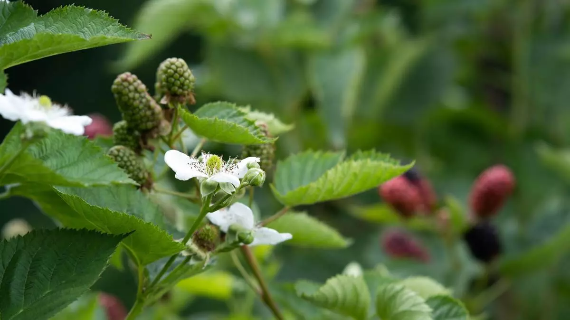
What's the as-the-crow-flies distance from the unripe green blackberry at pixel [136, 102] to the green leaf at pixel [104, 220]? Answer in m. 0.047m.
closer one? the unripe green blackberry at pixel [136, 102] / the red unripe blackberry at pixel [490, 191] The unripe green blackberry.
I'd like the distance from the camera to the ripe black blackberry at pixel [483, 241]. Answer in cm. 55.6cm.
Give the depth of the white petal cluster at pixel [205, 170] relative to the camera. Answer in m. 0.336m.
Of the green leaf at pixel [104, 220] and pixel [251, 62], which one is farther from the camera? Pixel [251, 62].
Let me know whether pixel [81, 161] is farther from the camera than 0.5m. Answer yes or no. No.
